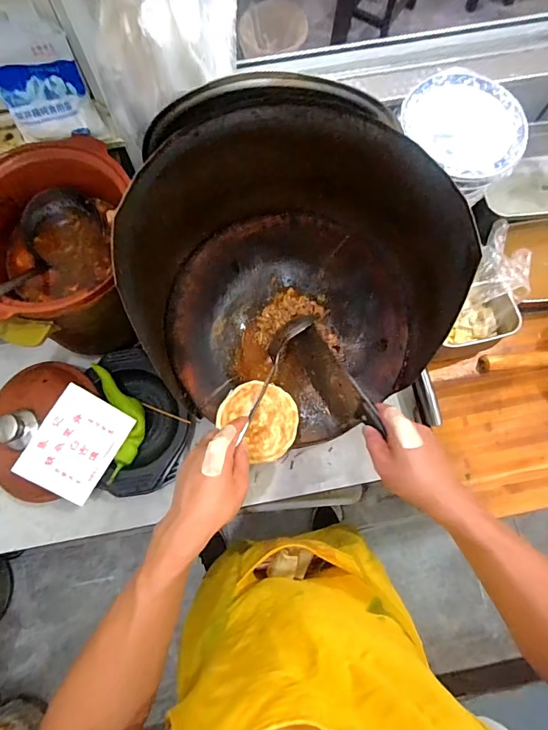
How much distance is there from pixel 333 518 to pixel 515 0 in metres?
2.51

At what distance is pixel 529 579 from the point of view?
0.38 meters

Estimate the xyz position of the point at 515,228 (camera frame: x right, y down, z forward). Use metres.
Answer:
(0.423, -0.237, 0.737)

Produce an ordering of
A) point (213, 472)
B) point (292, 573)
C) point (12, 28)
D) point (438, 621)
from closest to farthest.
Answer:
point (213, 472)
point (12, 28)
point (292, 573)
point (438, 621)

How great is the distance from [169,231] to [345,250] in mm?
278

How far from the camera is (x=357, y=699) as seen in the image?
10.90 inches

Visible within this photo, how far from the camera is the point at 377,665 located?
33.8cm

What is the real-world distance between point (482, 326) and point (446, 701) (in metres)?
0.53

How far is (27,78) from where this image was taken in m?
0.51

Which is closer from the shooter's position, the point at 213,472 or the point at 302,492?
the point at 213,472

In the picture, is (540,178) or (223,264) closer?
(223,264)

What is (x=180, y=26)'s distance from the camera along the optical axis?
16.73 inches

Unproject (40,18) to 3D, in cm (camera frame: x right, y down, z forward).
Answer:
(-25.8, -38.0, 46.7)

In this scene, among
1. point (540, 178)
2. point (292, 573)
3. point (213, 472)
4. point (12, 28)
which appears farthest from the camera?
point (540, 178)

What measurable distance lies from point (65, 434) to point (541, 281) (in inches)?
33.08

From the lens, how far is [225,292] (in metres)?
0.66

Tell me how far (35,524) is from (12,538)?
5.6 cm

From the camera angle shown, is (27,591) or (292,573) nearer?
(292,573)

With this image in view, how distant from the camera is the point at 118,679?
0.35m

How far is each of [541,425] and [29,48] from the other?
0.87 m

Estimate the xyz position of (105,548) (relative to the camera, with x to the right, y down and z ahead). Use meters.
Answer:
(-0.613, 0.668, 1.438)

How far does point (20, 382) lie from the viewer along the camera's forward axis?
0.67 m

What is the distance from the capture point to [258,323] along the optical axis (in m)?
0.66
